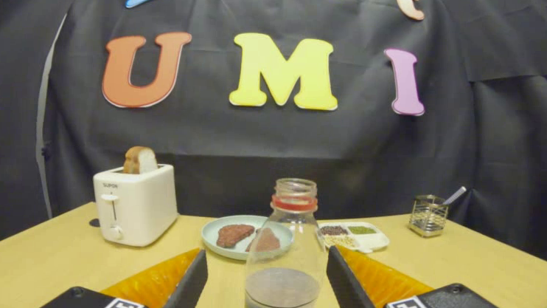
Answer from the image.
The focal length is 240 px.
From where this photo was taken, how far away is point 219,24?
Around 70.0 cm.
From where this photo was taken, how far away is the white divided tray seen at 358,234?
Around 51.2 cm.
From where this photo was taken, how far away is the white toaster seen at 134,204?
Around 38.4 cm.
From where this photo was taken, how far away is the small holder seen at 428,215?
Around 51.5 cm.
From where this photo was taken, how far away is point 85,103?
Around 61.9 cm.
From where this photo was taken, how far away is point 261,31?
Around 72.4 cm.
